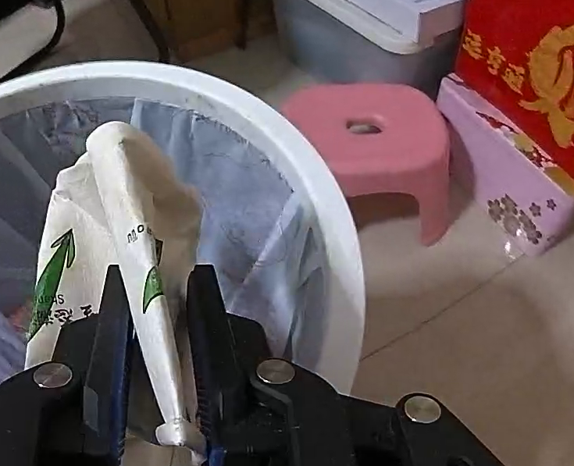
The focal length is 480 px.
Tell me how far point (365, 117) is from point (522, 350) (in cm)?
43.1

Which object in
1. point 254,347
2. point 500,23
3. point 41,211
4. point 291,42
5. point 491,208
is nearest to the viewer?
point 254,347

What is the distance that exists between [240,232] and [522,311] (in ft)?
2.065

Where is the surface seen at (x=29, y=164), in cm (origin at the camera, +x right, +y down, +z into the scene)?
(-14.1, -3.6, 23.6)

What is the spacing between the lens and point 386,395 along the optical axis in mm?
632

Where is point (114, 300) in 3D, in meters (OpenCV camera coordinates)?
(-0.035, 0.014, 0.094)

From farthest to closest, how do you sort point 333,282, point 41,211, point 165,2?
1. point 165,2
2. point 41,211
3. point 333,282

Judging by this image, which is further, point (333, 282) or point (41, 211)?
point (41, 211)

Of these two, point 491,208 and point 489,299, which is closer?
point 489,299

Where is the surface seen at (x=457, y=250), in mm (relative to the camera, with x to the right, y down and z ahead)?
(282, 36, 756)

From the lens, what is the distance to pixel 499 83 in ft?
2.197

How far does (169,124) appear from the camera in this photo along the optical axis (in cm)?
22.4

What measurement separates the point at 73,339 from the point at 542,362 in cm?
74.7

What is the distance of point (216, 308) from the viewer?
97 millimetres

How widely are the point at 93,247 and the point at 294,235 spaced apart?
89 mm

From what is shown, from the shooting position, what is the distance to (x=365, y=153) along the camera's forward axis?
0.642 m

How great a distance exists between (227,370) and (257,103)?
0.139 metres

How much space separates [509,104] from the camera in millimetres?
672

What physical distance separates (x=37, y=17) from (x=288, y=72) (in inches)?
27.12

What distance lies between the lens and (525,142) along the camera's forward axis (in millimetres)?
667

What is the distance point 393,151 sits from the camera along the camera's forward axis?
2.119ft

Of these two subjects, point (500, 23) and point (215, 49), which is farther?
point (215, 49)

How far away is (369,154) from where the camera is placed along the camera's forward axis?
0.642 metres
